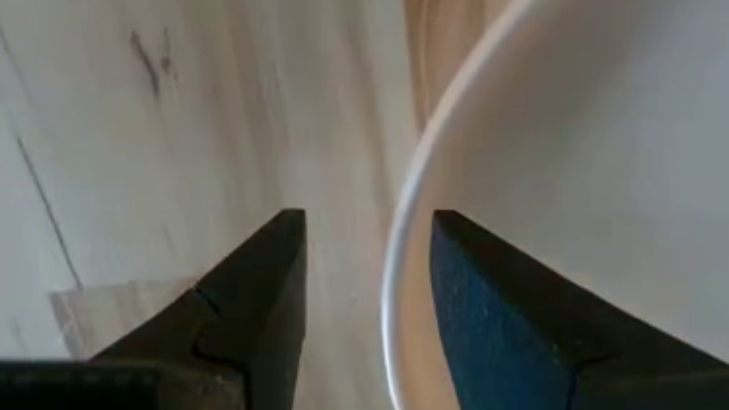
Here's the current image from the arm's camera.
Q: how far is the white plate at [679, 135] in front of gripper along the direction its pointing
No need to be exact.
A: Around 2 cm forward.
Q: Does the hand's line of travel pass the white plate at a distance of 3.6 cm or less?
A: nope
